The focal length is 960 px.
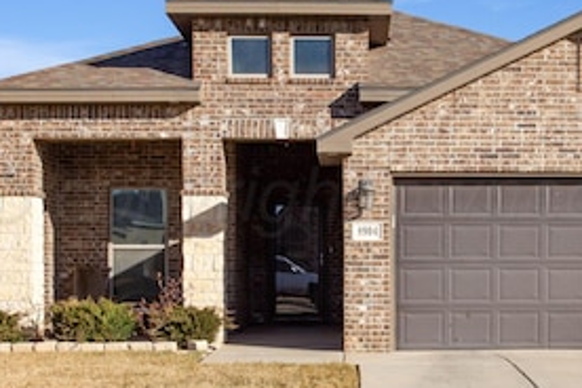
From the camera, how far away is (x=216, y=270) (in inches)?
603

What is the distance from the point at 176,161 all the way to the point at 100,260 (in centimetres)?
221

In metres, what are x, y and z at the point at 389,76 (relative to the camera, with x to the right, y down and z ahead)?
(1.65, -1.97, 15.99)

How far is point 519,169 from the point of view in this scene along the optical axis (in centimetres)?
1350

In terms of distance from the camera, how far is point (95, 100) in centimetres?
1539

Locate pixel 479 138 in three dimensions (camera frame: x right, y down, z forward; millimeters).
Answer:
(2695, -798, 13494)

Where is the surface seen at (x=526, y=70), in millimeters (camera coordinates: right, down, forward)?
(3367, -1767, 13508)

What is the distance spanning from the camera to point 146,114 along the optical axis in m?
15.5

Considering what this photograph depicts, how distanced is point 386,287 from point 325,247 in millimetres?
5475

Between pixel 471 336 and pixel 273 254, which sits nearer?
pixel 471 336

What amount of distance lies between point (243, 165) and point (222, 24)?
299 centimetres

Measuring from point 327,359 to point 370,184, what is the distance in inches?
99.1

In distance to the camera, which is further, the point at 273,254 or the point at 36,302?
the point at 273,254

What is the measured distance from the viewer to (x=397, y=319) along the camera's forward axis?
13630 mm

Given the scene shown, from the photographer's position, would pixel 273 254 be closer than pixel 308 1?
No

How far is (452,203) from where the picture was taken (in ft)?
45.0

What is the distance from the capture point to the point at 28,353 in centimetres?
1452

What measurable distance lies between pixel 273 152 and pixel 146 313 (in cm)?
420

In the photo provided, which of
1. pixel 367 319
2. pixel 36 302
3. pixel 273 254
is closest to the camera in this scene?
pixel 367 319

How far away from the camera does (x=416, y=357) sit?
13.0 meters

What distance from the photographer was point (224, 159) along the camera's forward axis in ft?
51.2

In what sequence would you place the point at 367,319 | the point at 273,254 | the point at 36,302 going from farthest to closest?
the point at 273,254 > the point at 36,302 > the point at 367,319

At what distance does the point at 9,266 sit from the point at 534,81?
871 centimetres
